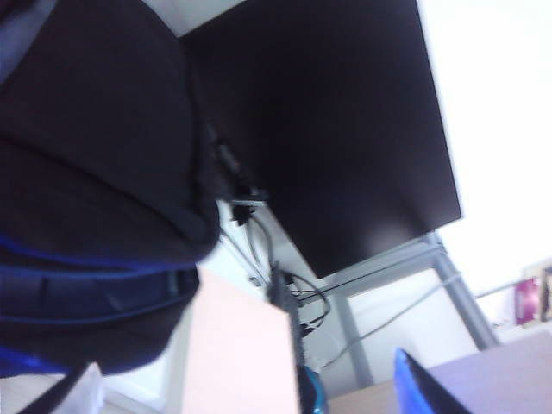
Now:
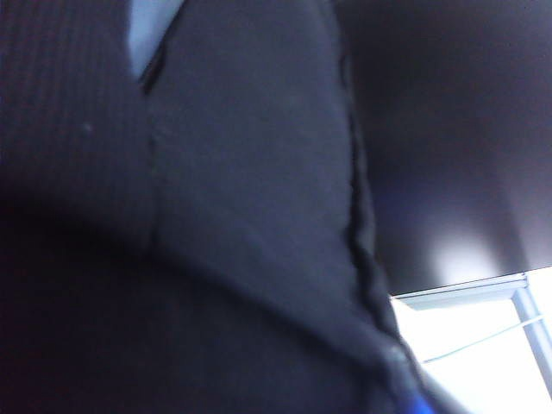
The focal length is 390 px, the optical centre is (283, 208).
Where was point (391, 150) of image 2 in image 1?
[280, 142]
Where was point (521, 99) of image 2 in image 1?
[367, 85]
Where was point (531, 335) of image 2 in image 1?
[453, 294]
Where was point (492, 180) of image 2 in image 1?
[369, 156]
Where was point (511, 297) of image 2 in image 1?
[432, 266]
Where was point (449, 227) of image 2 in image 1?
[349, 202]
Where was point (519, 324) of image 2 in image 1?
[441, 285]
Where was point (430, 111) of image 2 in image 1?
[301, 105]
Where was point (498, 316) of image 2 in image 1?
[424, 283]
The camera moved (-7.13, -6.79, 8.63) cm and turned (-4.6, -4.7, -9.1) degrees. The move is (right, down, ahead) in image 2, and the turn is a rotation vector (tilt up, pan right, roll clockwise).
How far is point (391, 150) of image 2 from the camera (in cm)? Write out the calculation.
In image 1: (280, 142)
Lens distortion: small
With the camera's turn undone = (280, 142) rotated by (4.6, 4.7, 9.1) degrees = (325, 112)
Shift in x = 325 - 391 = -66 px
Pixels from centre = 325 - 283 = 42 px
Depth = (focal length * move right - pixels from centre * move ahead) / shift = (390 * (-7.13) - 42 * 8.63) / (-66) = (-2780.7 - 362.46) / (-66) = -3143.16 / (-66) = 47.6 cm
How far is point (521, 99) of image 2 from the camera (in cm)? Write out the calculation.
In image 1: (367, 85)
Lens distortion: small
With the camera's turn undone = (367, 85) rotated by (4.6, 4.7, 9.1) degrees = (426, 65)
Shift in x = 426 - 521 = -95 px
Pixels from centre = 426 - 283 = 143 px
Depth = (focal length * move right - pixels from centre * move ahead) / shift = (390 * (-7.13) - 143 * 8.63) / (-95) = (-2780.7 - 1234.09) / (-95) = -4014.79 / (-95) = 42.3 cm
